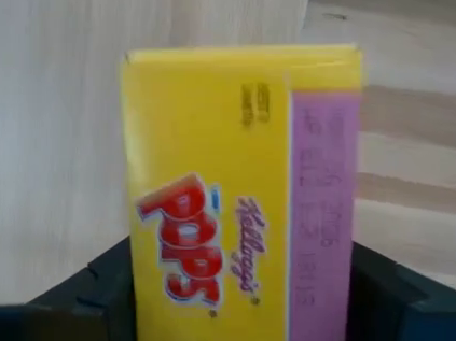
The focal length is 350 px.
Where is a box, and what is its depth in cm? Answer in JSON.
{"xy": [240, 113], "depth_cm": 6.1}
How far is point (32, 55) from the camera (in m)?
0.179
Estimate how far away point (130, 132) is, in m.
0.062
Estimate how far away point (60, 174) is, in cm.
19.0
